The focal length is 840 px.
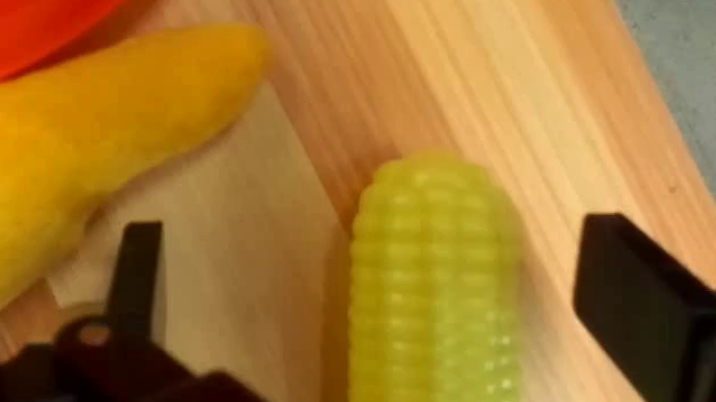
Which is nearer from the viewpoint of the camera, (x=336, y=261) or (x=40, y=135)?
(x=40, y=135)

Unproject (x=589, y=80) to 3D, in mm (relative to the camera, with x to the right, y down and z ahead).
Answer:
(53, -28, 203)

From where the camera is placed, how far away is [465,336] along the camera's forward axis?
0.502ft

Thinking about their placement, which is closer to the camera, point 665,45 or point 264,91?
point 264,91

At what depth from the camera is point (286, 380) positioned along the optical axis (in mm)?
182

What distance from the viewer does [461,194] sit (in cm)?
15.8

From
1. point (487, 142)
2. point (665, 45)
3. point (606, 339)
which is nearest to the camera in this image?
point (606, 339)

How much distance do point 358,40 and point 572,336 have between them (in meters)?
0.082

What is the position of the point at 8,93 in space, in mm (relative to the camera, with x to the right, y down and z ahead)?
(-63, -19, 144)

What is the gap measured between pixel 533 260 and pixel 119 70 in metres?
0.102

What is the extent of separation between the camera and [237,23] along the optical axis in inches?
6.85

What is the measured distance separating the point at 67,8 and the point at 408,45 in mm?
76

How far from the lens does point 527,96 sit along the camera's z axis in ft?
0.653

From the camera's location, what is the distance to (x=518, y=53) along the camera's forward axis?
0.199 meters

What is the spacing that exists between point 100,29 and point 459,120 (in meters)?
0.083

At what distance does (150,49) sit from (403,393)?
0.261 feet

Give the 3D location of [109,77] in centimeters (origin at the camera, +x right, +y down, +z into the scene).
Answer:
(-4.6, -2.3, 15.2)

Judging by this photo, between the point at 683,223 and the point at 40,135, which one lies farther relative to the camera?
the point at 683,223

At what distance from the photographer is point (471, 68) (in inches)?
7.71

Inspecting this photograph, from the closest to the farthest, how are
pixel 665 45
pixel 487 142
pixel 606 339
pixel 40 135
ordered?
pixel 40 135 → pixel 606 339 → pixel 487 142 → pixel 665 45

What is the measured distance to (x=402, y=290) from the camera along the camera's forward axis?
0.508ft

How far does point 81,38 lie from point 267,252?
6.1 centimetres

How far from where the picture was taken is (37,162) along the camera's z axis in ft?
0.461
